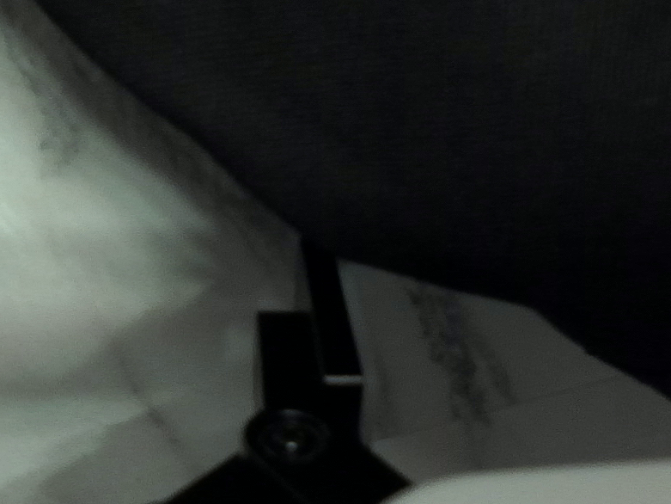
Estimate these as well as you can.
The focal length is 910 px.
(1) Tell me the distance between the camera and the surface at (x=605, y=274). Spell it out.
Solution: Thirteen centimetres.
(2) How far off is the sweatshirt at pixel (x=445, y=47) from whoever took this picture? Spell it out.
Solution: Eleven centimetres.
(3) Can you tell me whether the surface at (x=251, y=439) or the surface at (x=112, y=191) is closer to the camera?
Solution: The surface at (x=251, y=439).
(4) How far is the sweatshirt at pixel (x=445, y=47) away from the surface at (x=251, y=439)? Spell it out.
Solution: Five centimetres.
